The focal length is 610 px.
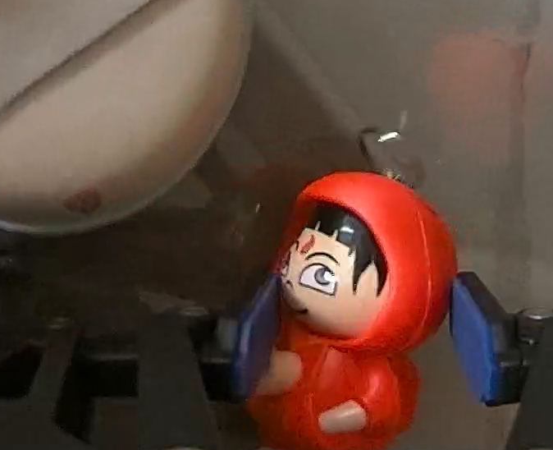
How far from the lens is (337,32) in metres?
0.227

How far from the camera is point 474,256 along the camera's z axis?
0.886 ft

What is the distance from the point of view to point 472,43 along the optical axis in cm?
25.3

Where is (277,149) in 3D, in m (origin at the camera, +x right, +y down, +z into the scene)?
(0.000, -0.028, 0.225)

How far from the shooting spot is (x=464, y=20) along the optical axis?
0.818 ft

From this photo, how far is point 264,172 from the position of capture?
0.735 feet

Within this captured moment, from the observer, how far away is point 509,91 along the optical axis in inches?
10.44

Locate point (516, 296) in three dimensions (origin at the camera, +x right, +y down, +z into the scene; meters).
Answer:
(0.117, 0.038, 0.286)

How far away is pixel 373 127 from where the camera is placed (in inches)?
9.35

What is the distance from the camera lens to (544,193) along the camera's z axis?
11.16 inches

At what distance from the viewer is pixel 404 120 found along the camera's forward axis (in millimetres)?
244
